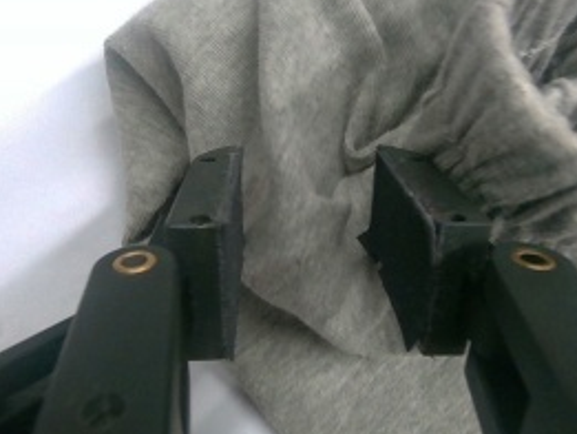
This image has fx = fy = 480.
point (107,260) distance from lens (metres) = 0.076
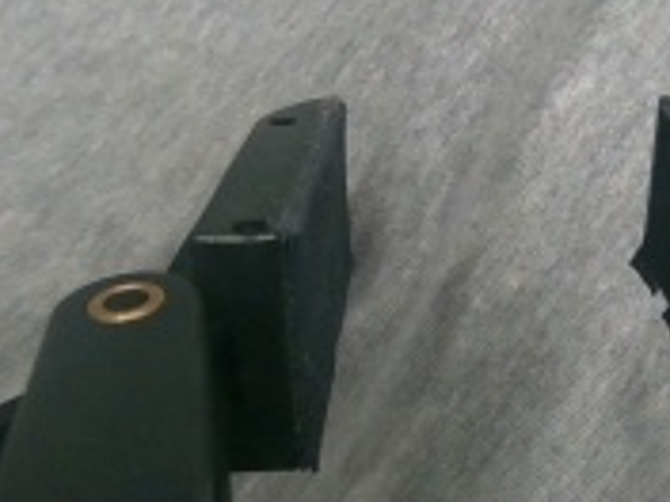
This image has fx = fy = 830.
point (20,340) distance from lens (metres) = 0.119
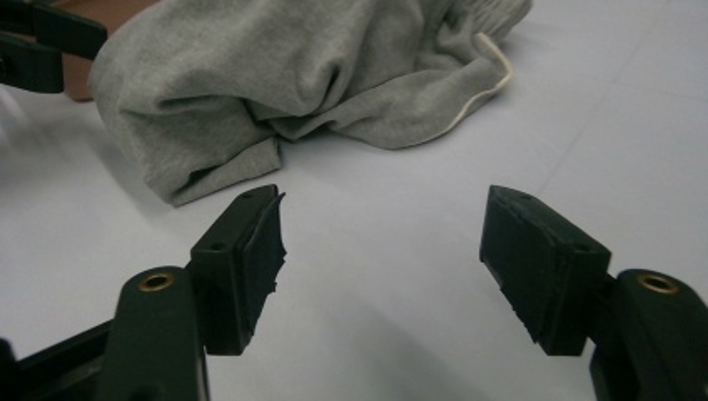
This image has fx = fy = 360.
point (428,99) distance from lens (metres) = 0.201
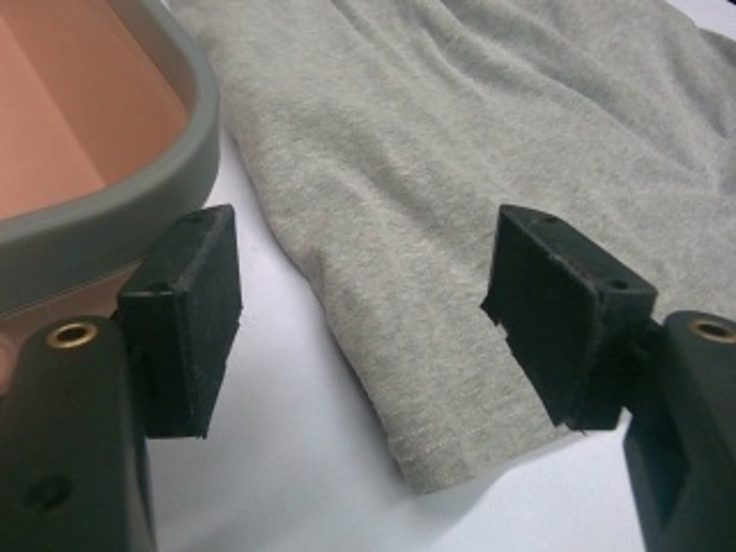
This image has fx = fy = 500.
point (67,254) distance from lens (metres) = 0.073
